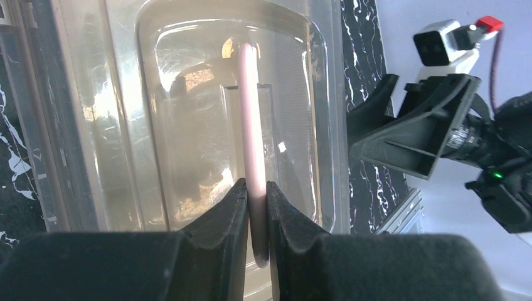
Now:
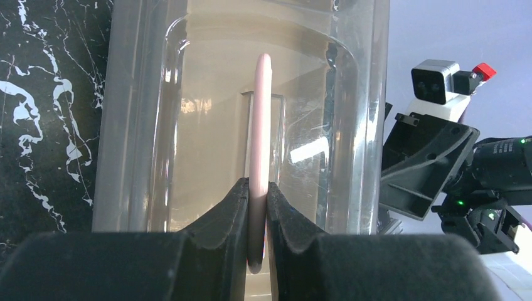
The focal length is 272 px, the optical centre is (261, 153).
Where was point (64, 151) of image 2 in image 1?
[7, 165]
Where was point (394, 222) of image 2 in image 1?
[413, 192]
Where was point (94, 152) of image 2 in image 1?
[46, 162]
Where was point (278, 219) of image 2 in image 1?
on the gripper
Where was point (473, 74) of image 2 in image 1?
moved
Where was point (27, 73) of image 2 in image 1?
out of view
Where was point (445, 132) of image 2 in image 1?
moved
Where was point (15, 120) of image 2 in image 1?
out of view
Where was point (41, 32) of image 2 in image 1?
out of view
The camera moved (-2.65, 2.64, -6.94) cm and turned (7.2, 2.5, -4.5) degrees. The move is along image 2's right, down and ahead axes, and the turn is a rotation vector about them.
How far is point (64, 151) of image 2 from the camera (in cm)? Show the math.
Same point in image 1: (7, 165)
Lens distortion: small
Without the rotation = (7, 165) rotated by (-7.2, -2.5, 4.5) degrees = (-20, 179)
Shift in x = -20 - 64 = -84 px
Pixels from centre = -20 - 261 = -281 px
Depth = (focal length * move right - pixels from centre * move ahead) / shift = (272 * (-2.65) - (-281) * (-6.94)) / (-84) = (-720.8 - 1950.14) / (-84) = -2670.94 / (-84) = 31.8 cm
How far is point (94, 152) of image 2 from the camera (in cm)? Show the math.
Same point in image 1: (46, 162)
Lens distortion: small
Without the rotation = (46, 162) rotated by (-7.2, -2.5, 4.5) degrees = (23, 179)
Shift in x = 23 - 94 = -71 px
Pixels from centre = 23 - 261 = -238 px
Depth = (focal length * move right - pixels from centre * move ahead) / shift = (272 * (-2.65) - (-238) * (-6.94)) / (-71) = (-720.8 - 1651.72) / (-71) = -2372.52 / (-71) = 33.4 cm
